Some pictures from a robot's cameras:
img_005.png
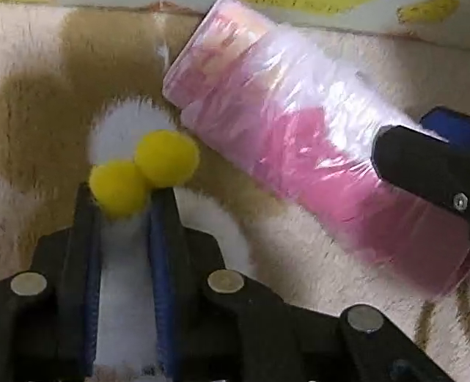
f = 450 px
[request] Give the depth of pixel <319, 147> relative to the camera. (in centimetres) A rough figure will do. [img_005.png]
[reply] 14
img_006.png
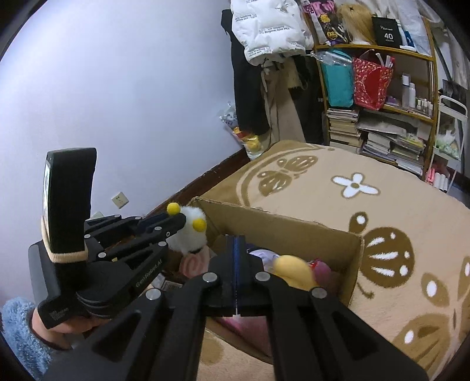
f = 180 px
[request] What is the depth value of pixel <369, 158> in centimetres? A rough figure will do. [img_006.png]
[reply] 39
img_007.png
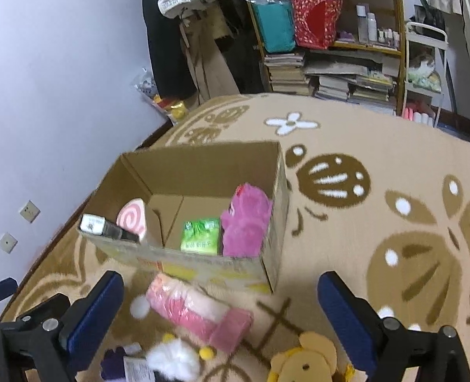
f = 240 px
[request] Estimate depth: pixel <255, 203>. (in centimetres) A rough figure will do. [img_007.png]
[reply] 30
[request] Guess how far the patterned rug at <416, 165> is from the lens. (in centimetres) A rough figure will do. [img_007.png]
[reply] 33
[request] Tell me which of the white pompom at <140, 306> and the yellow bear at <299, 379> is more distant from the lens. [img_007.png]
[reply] white pompom
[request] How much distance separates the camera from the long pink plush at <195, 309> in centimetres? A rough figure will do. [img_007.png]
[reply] 25
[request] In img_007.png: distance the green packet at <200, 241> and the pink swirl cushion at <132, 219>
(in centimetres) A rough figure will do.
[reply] 11
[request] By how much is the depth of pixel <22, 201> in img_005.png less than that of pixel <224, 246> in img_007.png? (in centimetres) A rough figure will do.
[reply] 13
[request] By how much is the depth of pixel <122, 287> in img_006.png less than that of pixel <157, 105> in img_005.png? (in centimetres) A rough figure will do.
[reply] 8
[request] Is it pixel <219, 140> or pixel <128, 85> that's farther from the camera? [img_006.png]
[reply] pixel <219, 140>
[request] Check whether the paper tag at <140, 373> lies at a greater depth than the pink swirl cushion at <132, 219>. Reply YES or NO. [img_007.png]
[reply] NO
